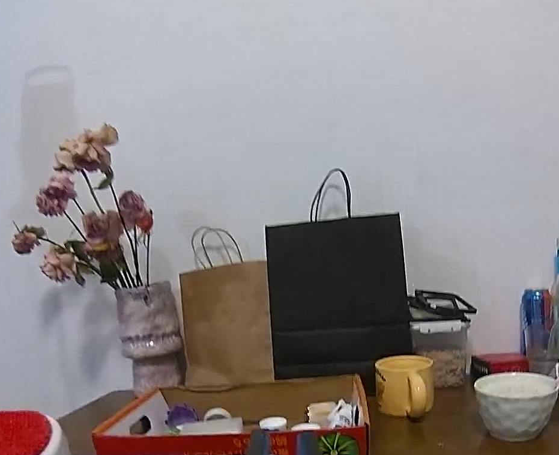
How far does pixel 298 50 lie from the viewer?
37.97 inches

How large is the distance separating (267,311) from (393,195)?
347 mm

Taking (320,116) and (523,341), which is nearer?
(523,341)

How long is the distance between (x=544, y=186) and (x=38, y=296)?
4.133 feet

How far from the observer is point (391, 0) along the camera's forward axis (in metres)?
0.925

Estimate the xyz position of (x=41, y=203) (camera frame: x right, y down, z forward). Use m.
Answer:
(-0.507, -0.076, 0.869)

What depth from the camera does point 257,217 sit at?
0.954m

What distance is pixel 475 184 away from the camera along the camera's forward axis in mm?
859

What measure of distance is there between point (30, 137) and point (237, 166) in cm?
64.1

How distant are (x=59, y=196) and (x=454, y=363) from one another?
2.643 feet

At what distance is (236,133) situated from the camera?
0.979 m

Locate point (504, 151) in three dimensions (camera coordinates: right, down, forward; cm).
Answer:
(46.2, -18.2, 85.0)

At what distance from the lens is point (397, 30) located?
917 millimetres

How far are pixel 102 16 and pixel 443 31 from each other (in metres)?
0.880

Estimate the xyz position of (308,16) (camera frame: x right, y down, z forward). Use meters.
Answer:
(0.066, -0.500, 0.965)

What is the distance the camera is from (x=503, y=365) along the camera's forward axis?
724mm

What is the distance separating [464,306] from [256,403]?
0.429 m

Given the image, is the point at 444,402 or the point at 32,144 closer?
the point at 444,402

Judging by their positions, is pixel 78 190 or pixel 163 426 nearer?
pixel 163 426

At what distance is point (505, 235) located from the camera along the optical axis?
837 millimetres

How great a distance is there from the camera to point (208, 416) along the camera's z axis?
59.6 centimetres

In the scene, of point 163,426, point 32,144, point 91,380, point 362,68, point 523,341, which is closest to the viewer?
point 163,426

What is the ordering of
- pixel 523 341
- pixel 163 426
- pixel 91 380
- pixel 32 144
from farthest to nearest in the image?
1. pixel 32 144
2. pixel 91 380
3. pixel 523 341
4. pixel 163 426
